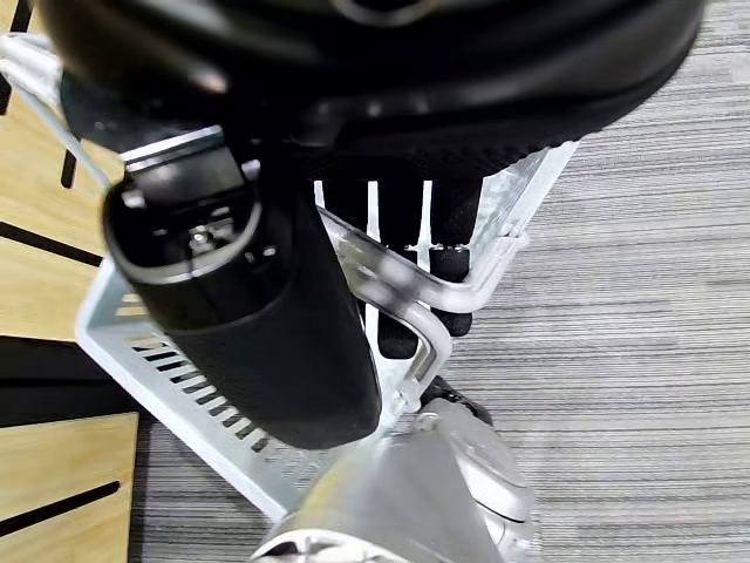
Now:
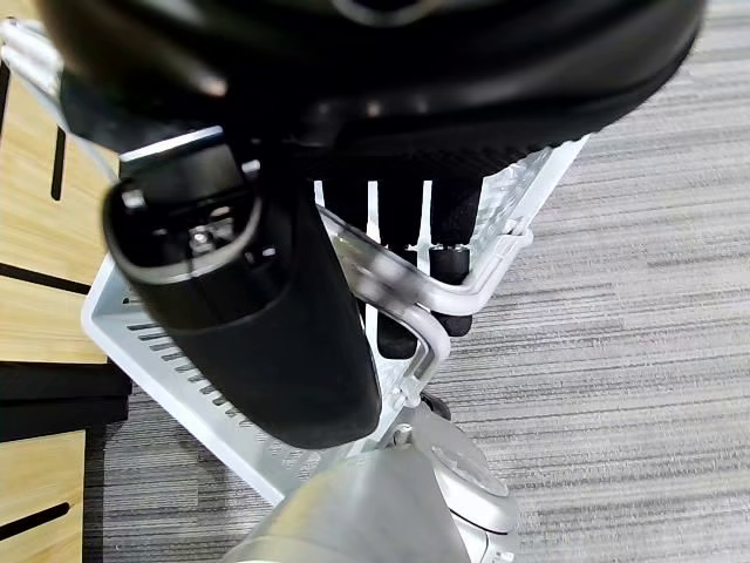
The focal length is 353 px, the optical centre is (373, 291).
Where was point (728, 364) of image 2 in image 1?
out of view
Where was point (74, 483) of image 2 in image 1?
[126, 463]
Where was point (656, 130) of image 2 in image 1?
[720, 147]
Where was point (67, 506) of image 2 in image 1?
[118, 484]
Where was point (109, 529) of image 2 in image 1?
[152, 508]
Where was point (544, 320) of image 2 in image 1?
[592, 336]
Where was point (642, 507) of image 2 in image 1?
[684, 532]
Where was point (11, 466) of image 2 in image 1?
[72, 443]
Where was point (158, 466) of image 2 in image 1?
hidden
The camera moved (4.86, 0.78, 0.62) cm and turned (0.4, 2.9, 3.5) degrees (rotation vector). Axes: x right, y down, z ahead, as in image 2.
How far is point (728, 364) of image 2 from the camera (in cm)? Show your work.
In image 1: out of view, so can't triangulate
Depth ≈ 55.3 cm
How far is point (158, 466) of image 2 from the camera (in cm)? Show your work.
In image 1: hidden, so can't triangulate
Depth ≈ 59.1 cm
